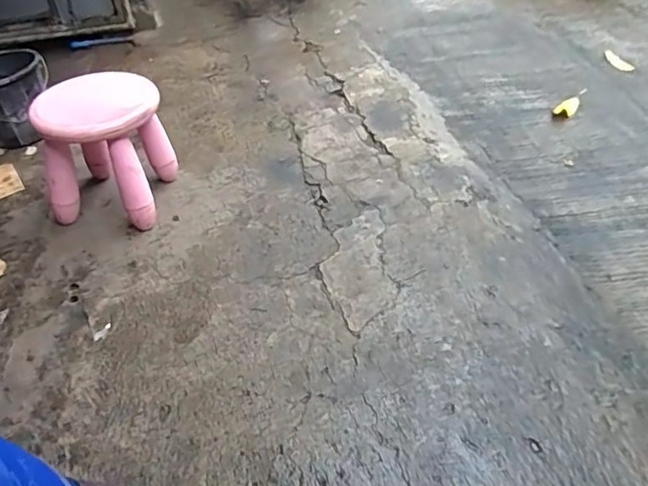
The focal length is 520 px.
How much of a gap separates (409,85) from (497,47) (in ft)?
1.545

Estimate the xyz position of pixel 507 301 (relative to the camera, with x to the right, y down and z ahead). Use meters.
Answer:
(0.369, 0.122, 1.139)

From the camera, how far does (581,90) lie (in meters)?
1.847

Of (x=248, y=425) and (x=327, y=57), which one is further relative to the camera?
(x=327, y=57)

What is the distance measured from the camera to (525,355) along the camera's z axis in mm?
1043

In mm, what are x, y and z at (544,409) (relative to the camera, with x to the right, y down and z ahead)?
(370, 287, 956)

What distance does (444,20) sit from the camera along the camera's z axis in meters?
2.243

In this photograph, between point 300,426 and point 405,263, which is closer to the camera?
point 300,426

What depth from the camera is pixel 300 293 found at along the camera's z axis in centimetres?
109.4

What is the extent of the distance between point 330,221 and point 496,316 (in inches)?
16.46

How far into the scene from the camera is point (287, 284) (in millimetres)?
1109

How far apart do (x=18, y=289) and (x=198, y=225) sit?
43.1 cm

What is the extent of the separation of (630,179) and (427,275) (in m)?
0.775

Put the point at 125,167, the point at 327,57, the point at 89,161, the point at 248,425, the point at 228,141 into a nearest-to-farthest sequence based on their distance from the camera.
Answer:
the point at 248,425
the point at 125,167
the point at 89,161
the point at 228,141
the point at 327,57

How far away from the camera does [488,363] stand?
3.309 feet

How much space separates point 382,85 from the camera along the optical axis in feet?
5.844

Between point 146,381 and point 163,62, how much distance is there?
146.1 cm

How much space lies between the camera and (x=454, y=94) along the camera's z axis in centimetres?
184.0

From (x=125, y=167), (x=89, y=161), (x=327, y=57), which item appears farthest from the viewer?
(x=327, y=57)

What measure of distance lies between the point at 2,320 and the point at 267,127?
36.53 inches

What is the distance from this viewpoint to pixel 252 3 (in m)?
2.395

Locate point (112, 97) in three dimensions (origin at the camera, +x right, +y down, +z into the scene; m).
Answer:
(-0.462, -0.318, 1.081)

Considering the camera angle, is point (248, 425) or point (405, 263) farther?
point (405, 263)
